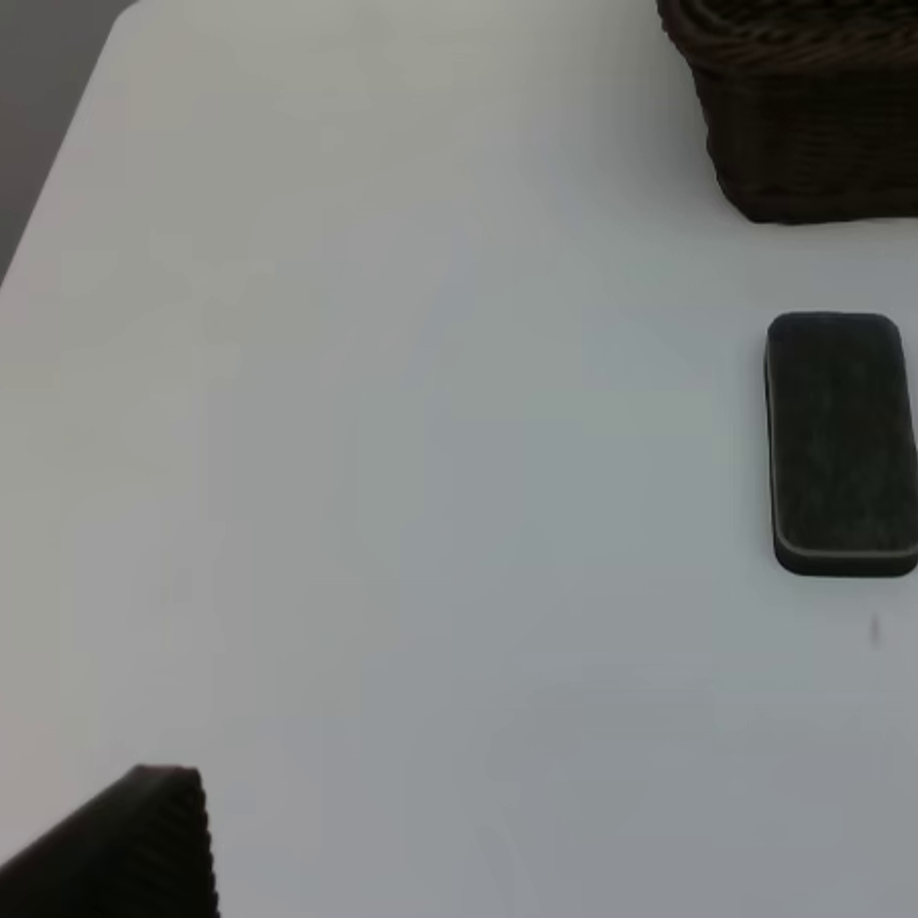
If you pull the eraser toward the centre of the photo, on which side of it are you, right or left?
left
If this photo were printed on thin paper and viewed from the front, which side would the eraser be on, left or right?
right
